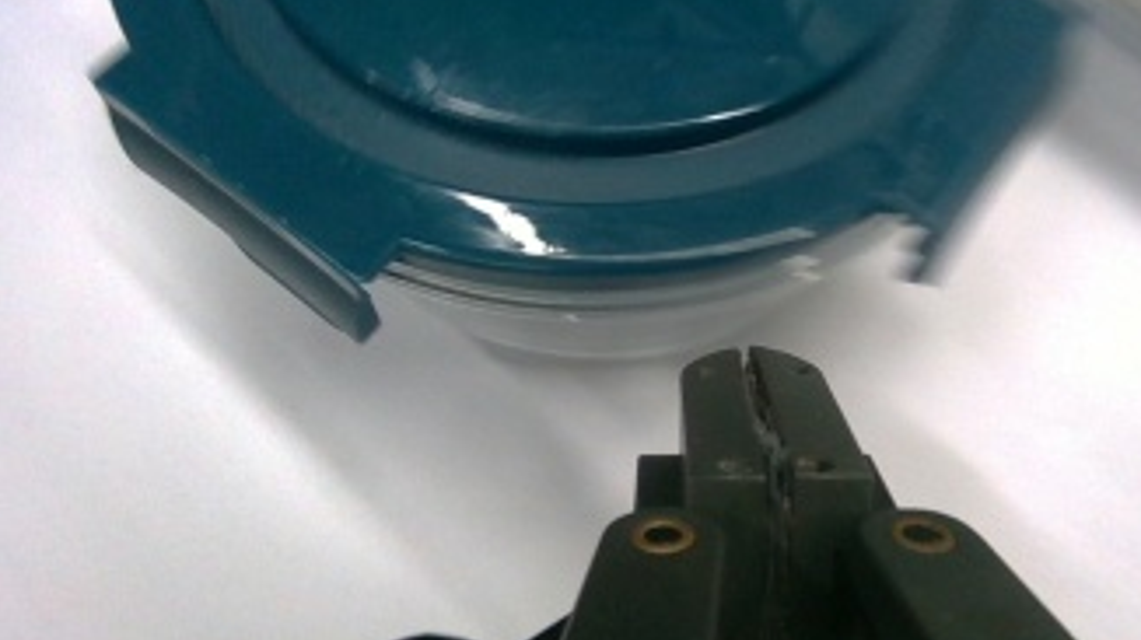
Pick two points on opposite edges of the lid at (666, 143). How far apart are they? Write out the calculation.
Real span ≈ 12.5 cm
Opposite edges: (124, 143), (1002, 143)
Span in the image = 1002 - 124 = 878 px
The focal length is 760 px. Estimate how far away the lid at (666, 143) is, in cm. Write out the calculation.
Distance from the camera = focal length × real span / span in the image = 760 × 12.5 / 878 = 10.8 cm
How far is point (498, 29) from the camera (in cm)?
10.9
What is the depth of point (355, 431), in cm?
15.7
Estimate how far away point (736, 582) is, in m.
0.08
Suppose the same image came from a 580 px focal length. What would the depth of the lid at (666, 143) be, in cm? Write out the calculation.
Distance from the camera = focal length × real span / span in the image = 580 × 12.5 / 878 = 8.3 cm
